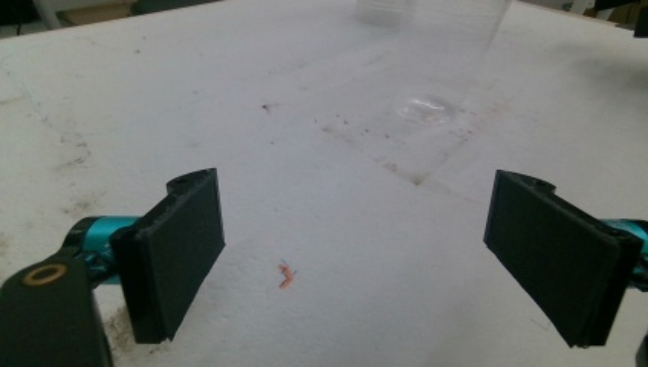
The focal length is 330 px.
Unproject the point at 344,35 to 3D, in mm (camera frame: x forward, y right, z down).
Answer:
(361, 22, -161)

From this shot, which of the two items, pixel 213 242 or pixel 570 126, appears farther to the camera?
pixel 570 126

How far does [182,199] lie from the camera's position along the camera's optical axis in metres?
0.081

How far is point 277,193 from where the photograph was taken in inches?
6.96

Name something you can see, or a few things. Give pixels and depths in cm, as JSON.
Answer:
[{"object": "small orange scrap", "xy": [286, 274], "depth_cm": 14.1}]

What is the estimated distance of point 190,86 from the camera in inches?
10.14

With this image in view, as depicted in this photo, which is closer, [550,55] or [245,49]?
[245,49]

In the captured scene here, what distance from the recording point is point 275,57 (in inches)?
12.09

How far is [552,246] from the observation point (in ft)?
0.256

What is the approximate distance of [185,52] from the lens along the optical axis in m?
0.305

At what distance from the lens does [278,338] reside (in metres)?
0.122

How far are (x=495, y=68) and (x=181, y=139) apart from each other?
29.4 cm

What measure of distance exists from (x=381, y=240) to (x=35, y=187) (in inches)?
7.01

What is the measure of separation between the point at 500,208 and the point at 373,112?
0.524ft

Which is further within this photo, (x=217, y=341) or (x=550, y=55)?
(x=550, y=55)

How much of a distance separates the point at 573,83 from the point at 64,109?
0.419m

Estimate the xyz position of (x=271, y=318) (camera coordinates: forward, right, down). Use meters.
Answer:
(0.127, -0.020, 0.052)

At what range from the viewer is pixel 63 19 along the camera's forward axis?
146.1 centimetres
